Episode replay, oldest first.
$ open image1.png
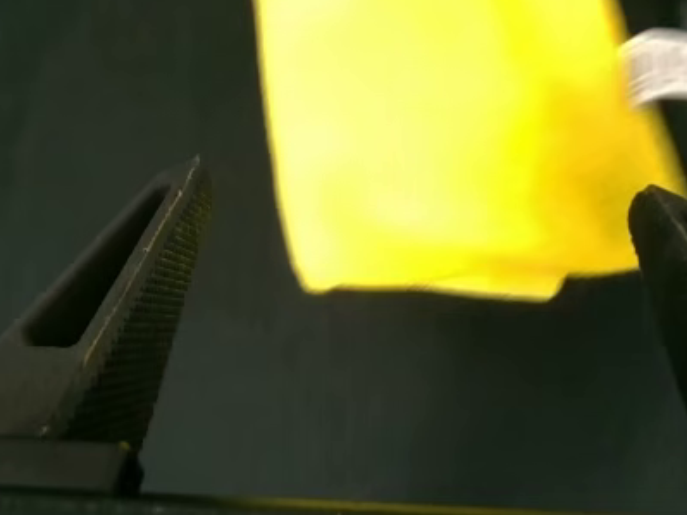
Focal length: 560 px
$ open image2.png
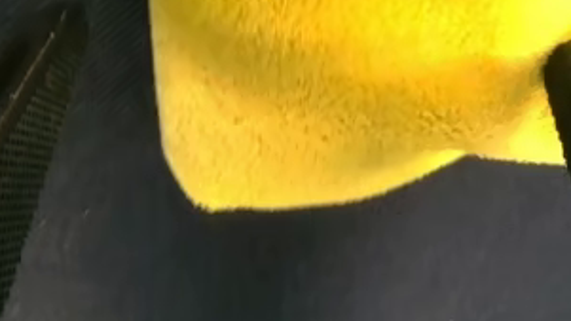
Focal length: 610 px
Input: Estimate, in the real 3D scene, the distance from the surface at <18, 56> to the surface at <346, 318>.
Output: 0.181 m
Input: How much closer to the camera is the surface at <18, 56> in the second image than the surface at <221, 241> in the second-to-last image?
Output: 0.163 m
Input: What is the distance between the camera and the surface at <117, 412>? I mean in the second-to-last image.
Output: 0.082 m
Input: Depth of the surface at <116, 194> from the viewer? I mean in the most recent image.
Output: 0.163 m
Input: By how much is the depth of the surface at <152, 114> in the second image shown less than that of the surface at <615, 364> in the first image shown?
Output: 0.107 m
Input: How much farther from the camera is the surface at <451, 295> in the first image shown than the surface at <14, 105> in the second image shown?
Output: 0.168 m
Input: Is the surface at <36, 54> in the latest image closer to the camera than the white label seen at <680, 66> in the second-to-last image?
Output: Yes
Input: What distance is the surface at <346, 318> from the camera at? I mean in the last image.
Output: 0.247 m
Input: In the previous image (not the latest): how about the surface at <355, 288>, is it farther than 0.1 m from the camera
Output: Yes
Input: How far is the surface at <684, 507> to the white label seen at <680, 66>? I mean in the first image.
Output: 0.217 m
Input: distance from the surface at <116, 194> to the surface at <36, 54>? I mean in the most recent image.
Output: 0.069 m
